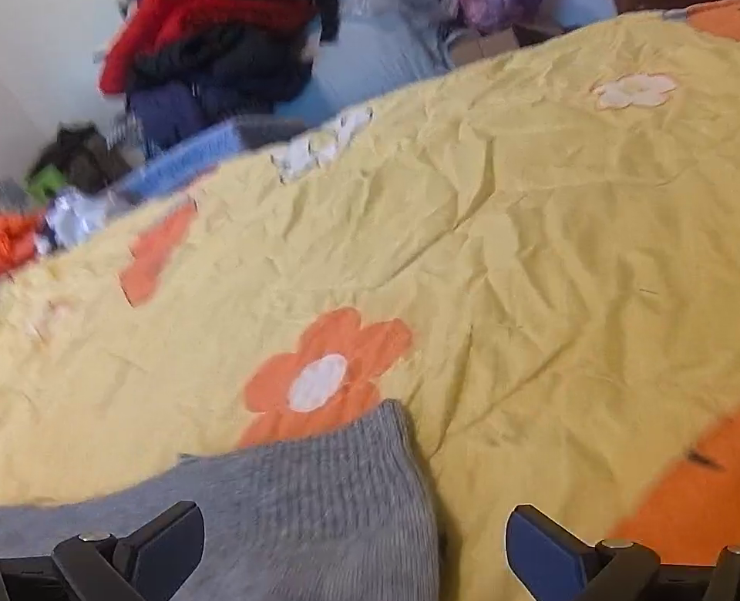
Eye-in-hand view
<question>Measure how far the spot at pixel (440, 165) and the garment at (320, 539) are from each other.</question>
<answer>About 0.27 m.</answer>
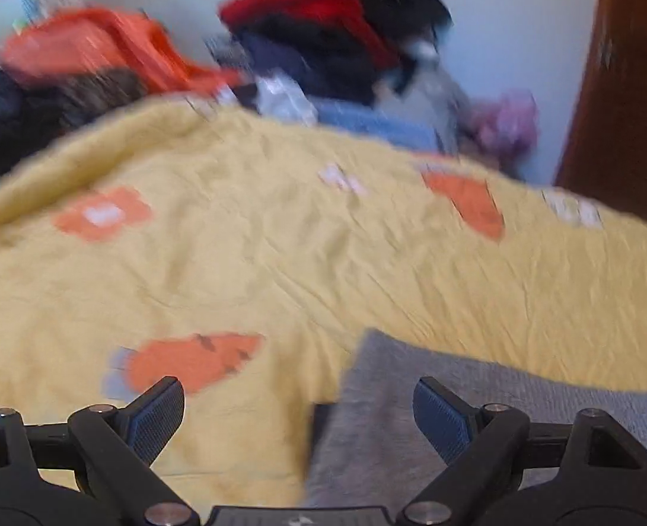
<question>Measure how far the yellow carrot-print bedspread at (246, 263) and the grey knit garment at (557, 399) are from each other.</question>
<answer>About 0.25 m.</answer>
